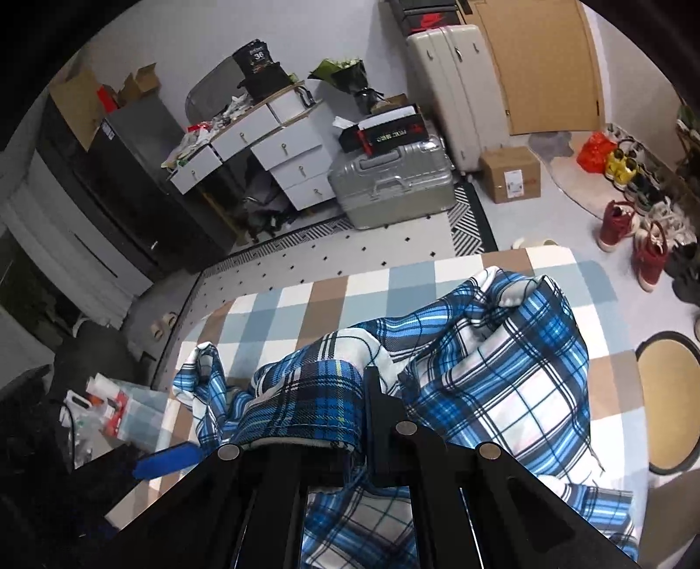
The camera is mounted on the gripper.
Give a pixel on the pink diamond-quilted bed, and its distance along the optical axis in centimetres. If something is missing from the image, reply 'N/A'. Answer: N/A
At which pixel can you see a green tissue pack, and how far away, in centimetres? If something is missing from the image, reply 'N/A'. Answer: N/A
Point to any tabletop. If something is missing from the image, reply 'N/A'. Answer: x=280, y=315
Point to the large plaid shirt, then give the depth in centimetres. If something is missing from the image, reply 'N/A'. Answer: x=503, y=350, 16.2 centimetres
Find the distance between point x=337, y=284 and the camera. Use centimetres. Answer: 38.1
